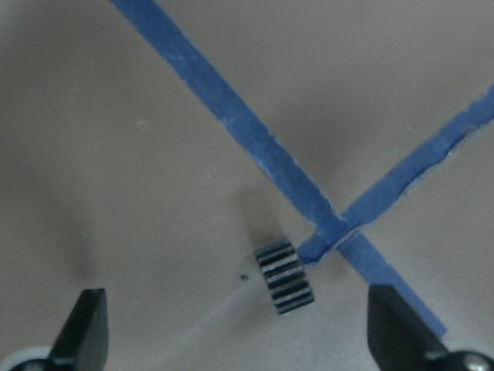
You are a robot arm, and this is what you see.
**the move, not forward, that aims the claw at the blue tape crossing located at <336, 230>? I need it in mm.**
34 millimetres right and 26 millimetres up, roughly.

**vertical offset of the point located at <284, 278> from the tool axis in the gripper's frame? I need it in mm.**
11 millimetres up in the tool frame.

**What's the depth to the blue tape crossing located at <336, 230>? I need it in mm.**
Roughly 155 millimetres.

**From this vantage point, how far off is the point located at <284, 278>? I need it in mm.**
Looks like 151 millimetres.

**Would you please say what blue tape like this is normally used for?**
Masking or marking out areas

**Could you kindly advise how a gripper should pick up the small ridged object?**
Gently, across its narrow sides

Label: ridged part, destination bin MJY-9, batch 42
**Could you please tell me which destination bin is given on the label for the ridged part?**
Bin MJY-9

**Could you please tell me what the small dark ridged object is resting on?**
It is resting on a flat, greyish surface.

